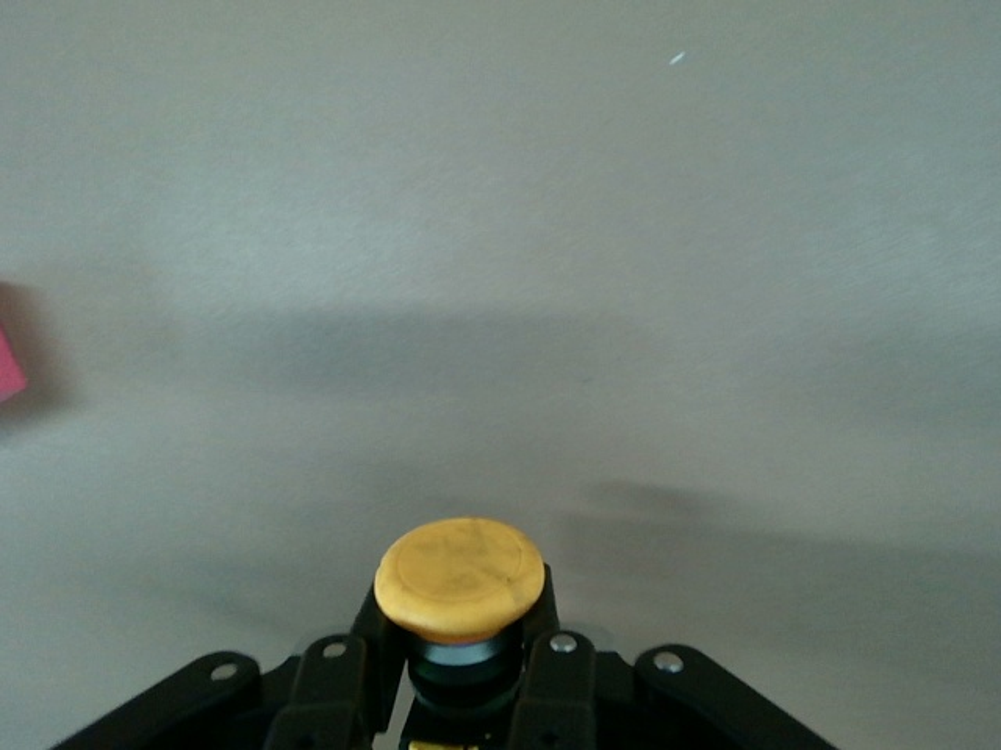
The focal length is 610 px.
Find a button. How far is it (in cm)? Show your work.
Pixel: (457, 578)
Opposite edges: (376, 580), (543, 580)
Size in pixels = 543 - 376 = 167 px
True size ≈ 3.9 cm
Depth = focal length × true size / size in pixels = 610 × 3.9 / 167 = 14.2 cm
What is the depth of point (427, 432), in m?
0.23
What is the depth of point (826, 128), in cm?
18.8
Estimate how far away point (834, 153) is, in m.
0.19
